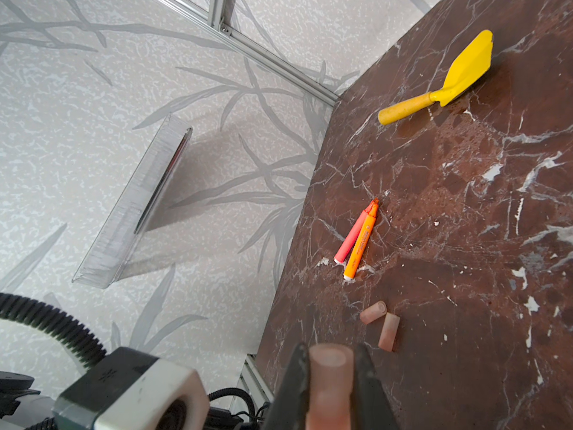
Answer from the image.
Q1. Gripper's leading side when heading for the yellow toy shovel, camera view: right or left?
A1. right

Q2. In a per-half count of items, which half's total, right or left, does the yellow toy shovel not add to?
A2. left

